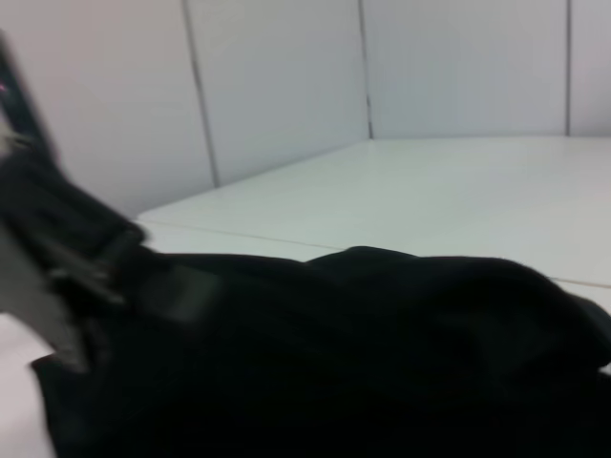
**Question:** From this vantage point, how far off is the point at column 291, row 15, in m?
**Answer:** 1.046

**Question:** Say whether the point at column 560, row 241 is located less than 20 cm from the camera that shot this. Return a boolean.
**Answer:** false

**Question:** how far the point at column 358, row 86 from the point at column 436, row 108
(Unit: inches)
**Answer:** 6.7

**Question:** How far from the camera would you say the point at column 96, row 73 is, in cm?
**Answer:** 86.1

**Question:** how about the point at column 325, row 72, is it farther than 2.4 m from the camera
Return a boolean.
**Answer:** false

